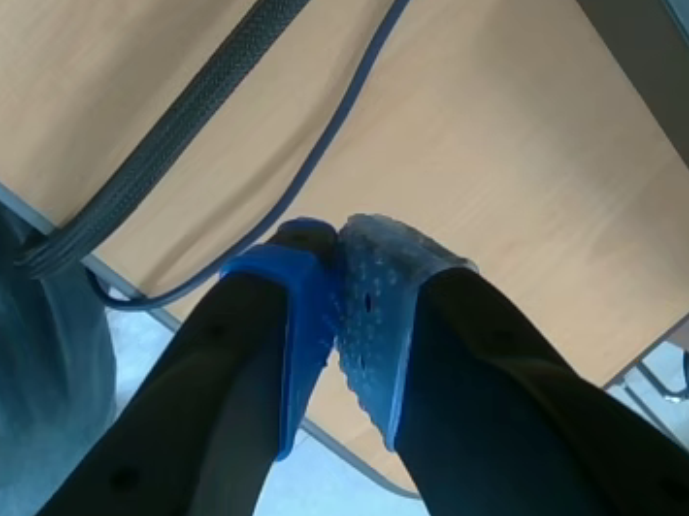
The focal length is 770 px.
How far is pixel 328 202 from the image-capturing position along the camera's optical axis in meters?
0.350

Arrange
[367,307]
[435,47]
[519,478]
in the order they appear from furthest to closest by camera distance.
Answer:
1. [435,47]
2. [367,307]
3. [519,478]

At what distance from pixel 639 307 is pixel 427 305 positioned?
0.360m

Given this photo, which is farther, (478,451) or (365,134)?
(365,134)

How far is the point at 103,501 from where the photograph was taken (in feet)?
0.209

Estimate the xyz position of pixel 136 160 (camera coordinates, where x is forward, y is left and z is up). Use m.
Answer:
(0.293, 0.082, 0.039)

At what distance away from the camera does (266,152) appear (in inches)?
12.99

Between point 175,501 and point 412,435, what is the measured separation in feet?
0.166

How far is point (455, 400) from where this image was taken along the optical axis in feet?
0.313

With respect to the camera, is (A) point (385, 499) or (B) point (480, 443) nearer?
(B) point (480, 443)

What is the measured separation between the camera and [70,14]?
0.282 meters

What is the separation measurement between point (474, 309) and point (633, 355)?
1.251 feet

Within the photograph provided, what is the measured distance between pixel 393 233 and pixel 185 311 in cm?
25.6

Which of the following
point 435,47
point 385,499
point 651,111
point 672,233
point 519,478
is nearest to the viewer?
point 519,478

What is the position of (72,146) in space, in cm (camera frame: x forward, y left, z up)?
(30.7, 11.3, 4.7)

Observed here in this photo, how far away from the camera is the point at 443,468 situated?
100 millimetres

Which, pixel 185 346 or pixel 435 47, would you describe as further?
pixel 435 47

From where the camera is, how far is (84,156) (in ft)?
1.019

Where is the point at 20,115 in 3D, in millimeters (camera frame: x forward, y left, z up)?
(296, 131, 58)

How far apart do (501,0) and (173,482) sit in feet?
0.974

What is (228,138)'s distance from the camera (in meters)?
0.322

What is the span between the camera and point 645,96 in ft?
1.156

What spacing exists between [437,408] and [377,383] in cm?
1.9
